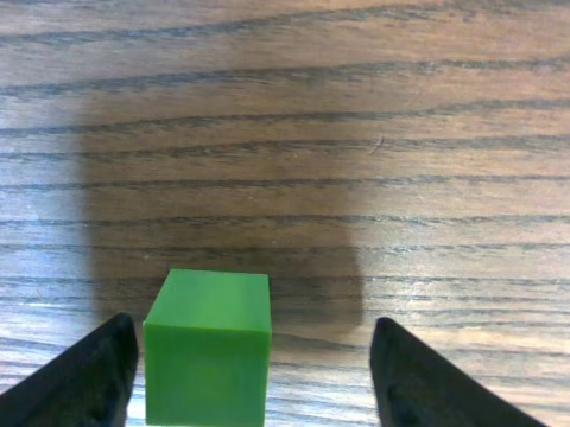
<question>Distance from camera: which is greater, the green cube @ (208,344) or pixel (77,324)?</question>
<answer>Pixel (77,324)</answer>
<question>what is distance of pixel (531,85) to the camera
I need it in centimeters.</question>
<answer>9.9 cm</answer>
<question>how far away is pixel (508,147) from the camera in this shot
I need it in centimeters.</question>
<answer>10.3 cm</answer>
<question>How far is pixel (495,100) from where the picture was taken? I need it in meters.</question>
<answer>0.099 m</answer>
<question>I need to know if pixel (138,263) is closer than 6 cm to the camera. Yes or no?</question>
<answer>No</answer>
